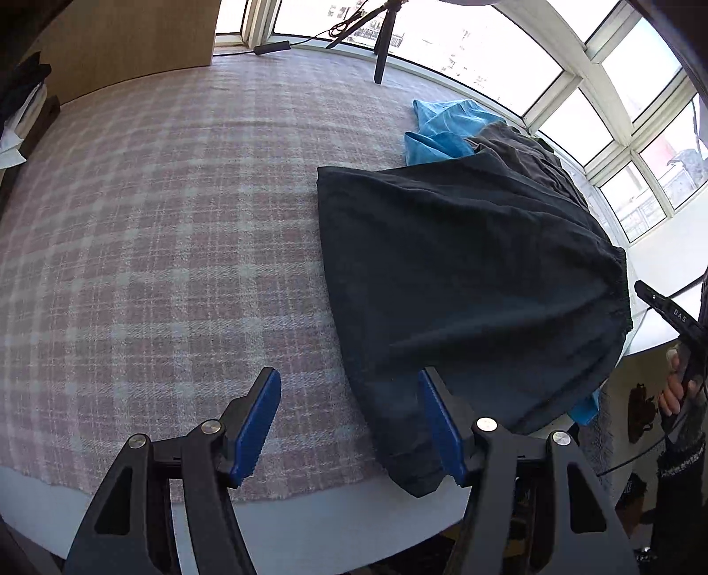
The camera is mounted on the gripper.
Where in the image can you see the pink plaid cloth?
Answer:
x=155, y=248
Looking at this photo, what's the depth of the surface at x=409, y=389 (inches)?
Answer:
6 in
Estimate the distance from the camera to the surface at x=191, y=467. In inches, please.
Answer:
2 in
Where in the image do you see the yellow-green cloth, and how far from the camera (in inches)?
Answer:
Not in this picture
